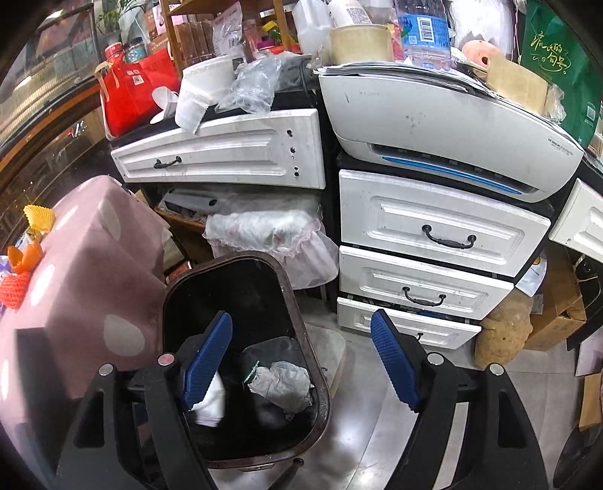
### The surface at (x=314, y=81) or the surface at (x=300, y=204), farther from camera?
The surface at (x=300, y=204)

### The surface at (x=237, y=166) or the surface at (x=304, y=344), farther from camera?
The surface at (x=237, y=166)

### How far does the camera sit from the surface at (x=135, y=357)?
221 mm

### Distance of the surface at (x=367, y=84) from the lens?
212 mm

### How much is the distance from the surface at (x=304, y=344) to the surface at (x=237, y=166)?
355 mm

### If you stretched a string from the surface at (x=300, y=204) straight to the surface at (x=115, y=320), how long would it be?
405 mm

### What's the distance to the surface at (x=115, y=320) from the camera position?
202 mm

